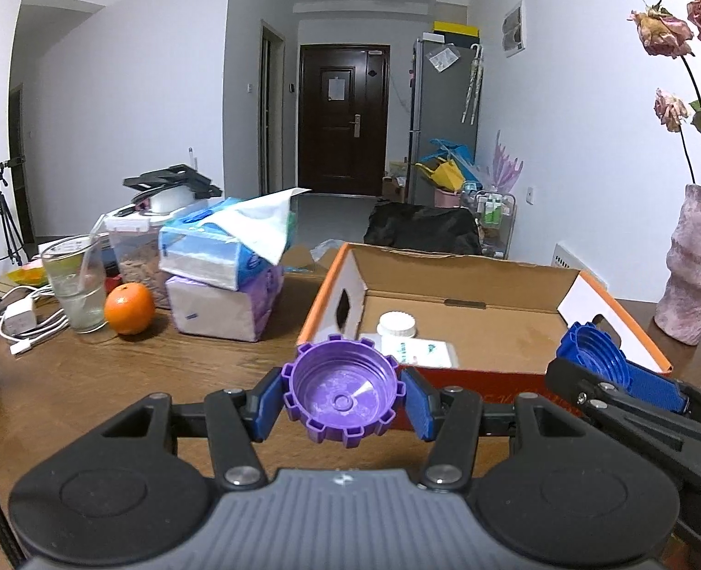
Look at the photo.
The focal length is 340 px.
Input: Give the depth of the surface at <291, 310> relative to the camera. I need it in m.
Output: 0.41
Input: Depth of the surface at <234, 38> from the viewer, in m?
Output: 2.13
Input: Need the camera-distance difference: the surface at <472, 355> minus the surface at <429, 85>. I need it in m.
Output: -2.11
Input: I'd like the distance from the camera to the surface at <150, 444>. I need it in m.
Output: 0.06
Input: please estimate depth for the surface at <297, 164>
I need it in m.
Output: 4.49
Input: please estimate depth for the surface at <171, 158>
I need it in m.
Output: 2.38
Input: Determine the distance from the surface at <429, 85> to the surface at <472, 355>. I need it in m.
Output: 2.78
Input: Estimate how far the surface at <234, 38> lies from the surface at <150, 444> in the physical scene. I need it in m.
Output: 3.02
